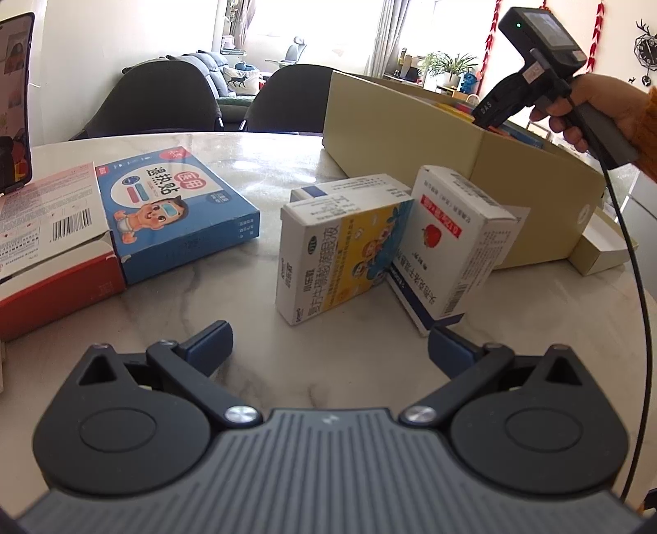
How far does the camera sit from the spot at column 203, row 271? 18.6 cm
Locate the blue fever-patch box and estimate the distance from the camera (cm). column 173, row 214, 18.9 cm
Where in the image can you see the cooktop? This photo doesn't show any cooktop.
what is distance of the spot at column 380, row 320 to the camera 18.2 cm
